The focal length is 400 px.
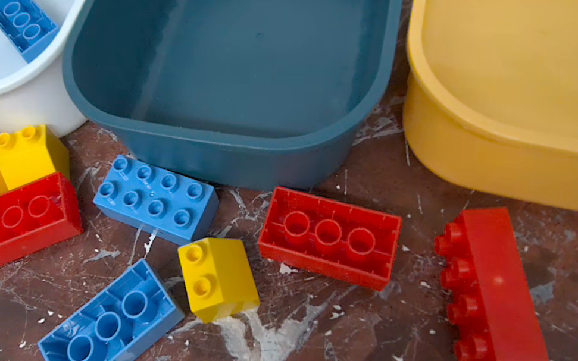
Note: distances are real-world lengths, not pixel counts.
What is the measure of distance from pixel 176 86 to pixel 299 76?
8.2 centimetres

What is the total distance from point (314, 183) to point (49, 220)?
0.497 ft

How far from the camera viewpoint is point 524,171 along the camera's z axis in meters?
0.195

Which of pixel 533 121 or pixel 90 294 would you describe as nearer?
pixel 90 294

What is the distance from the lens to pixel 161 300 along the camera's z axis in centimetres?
19.9

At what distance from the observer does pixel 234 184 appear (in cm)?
22.5

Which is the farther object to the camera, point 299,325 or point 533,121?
point 533,121

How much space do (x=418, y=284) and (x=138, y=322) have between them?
0.143 m

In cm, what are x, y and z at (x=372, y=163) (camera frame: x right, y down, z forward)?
(4.7, -0.8, 24.4)

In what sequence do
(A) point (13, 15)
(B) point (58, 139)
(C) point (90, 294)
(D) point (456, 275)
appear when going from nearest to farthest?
(D) point (456, 275), (C) point (90, 294), (B) point (58, 139), (A) point (13, 15)

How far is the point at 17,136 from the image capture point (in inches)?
8.86

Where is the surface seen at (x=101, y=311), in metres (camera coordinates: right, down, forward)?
(-0.099, 0.065, 0.195)

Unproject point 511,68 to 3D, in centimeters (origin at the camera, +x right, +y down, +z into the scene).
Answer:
(13.0, -6.1, 26.8)

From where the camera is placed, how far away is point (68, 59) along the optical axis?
20.0 centimetres

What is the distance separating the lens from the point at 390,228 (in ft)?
0.676

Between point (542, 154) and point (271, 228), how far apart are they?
119 mm

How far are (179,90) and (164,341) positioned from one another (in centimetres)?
15.2

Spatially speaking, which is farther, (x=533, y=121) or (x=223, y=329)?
(x=533, y=121)

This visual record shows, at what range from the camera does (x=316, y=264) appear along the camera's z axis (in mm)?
198

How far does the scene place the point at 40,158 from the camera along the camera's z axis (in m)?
0.224

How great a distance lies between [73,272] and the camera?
0.217 meters

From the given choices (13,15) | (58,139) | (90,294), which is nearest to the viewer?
(90,294)

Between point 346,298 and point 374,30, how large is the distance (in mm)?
153
